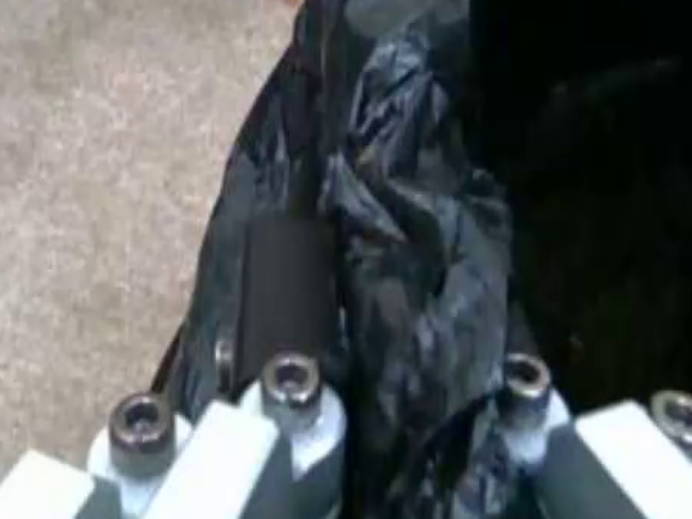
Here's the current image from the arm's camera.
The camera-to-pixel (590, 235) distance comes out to 23.2 centimeters.
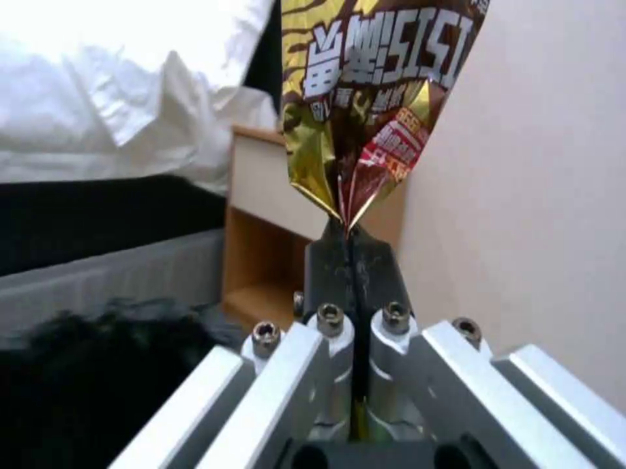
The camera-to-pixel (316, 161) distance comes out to 13.6 centimeters.
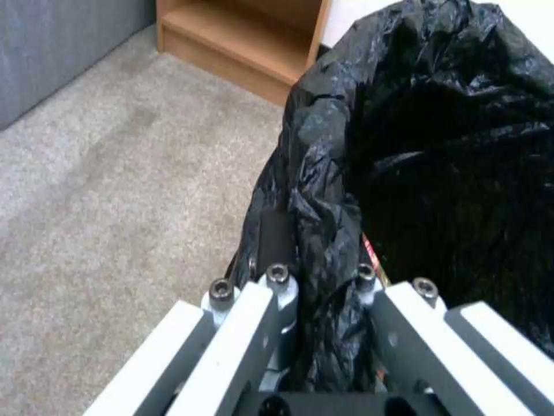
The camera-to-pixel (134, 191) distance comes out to 46.5 centimeters.
